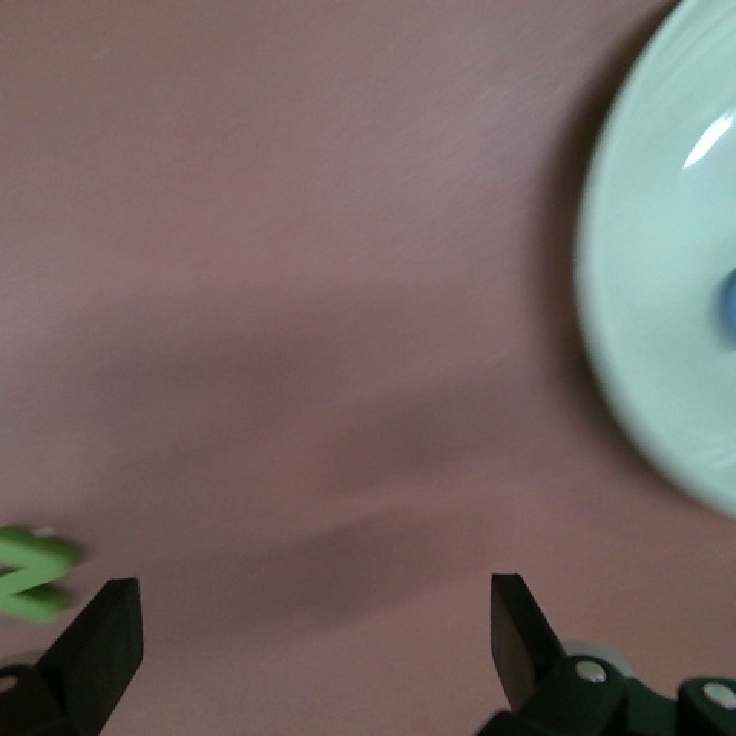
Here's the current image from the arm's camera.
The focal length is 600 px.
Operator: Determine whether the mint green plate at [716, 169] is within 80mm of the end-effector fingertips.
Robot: No.
